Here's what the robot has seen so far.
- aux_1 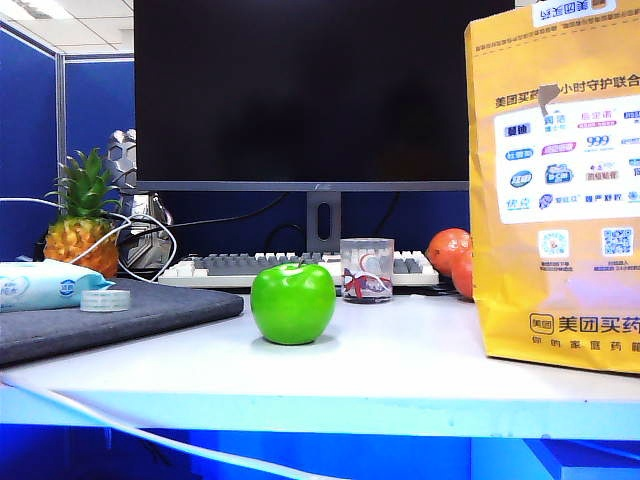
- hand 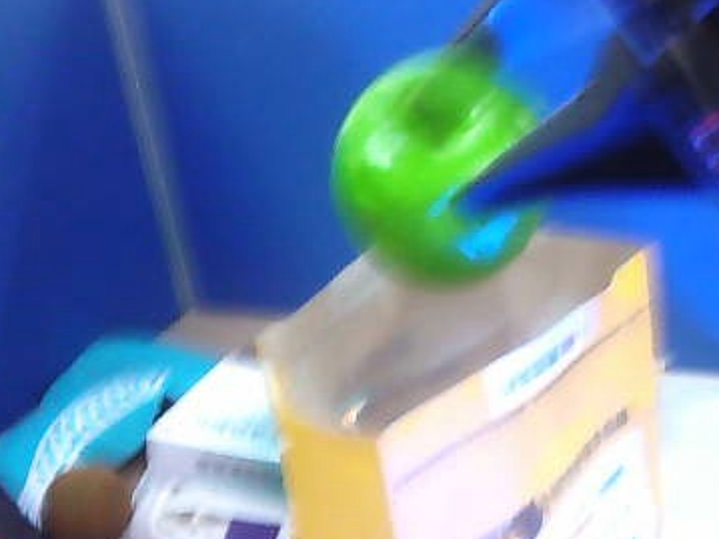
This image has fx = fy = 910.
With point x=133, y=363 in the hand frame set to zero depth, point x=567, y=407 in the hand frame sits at -500 millimetres.
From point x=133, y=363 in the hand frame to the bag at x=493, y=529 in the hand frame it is 568 millimetres.
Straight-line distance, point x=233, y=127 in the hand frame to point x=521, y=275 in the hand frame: 564 millimetres.
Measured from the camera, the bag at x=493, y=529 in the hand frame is 321 millimetres away.
